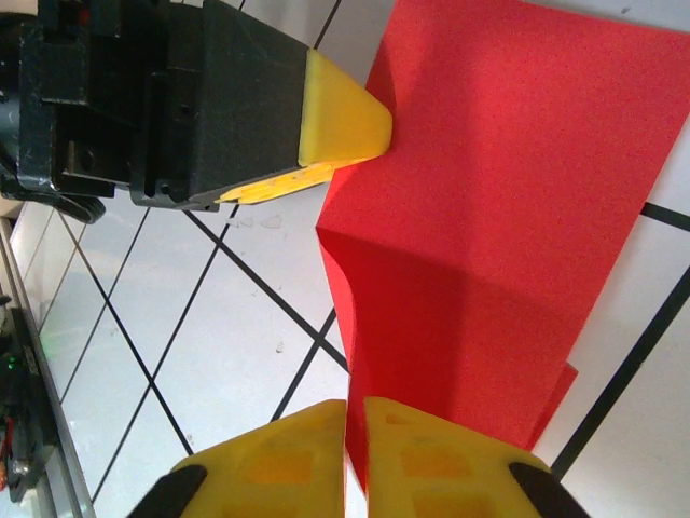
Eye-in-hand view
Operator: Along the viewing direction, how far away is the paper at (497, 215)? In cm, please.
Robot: approx. 14.5 cm
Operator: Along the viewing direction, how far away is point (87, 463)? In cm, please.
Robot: approx. 29.5 cm
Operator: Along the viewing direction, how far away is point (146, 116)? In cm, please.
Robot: approx. 13.2 cm
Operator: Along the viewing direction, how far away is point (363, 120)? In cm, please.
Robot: approx. 14.3 cm
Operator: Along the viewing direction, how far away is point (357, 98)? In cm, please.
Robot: approx. 13.9 cm
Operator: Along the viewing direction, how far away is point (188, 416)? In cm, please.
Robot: approx. 23.6 cm
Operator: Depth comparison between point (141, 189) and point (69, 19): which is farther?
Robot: point (141, 189)
